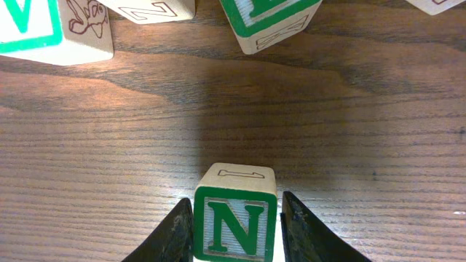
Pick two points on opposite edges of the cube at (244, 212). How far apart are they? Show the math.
True size ≈ 2.9 cm
Edges: (194, 210), (276, 214)
Size in pixels = √((276 − 194)² + (214 − 210)²) = 82 px
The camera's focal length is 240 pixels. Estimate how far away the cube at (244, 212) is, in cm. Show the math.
Depth = focal length × true size / size in pixels = 240 × 2.9 / 82 = 8.5 cm
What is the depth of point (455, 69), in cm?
9.6
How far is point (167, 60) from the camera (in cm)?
11.1
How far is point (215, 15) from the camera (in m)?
0.11
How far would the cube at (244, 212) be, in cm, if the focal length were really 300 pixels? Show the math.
Depth = focal length × true size / size in pixels = 300 × 2.9 / 82 = 10.6 cm
